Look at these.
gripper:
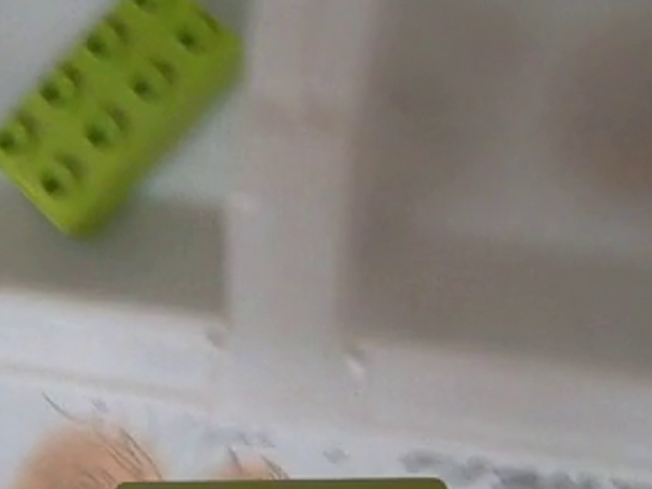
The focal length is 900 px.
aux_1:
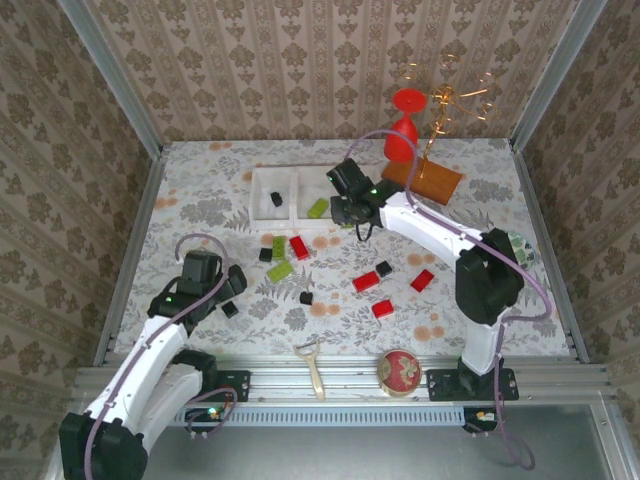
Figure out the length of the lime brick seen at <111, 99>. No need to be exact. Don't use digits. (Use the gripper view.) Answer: Six centimetres
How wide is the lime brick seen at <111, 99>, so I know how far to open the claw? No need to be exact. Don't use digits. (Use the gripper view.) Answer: Four centimetres
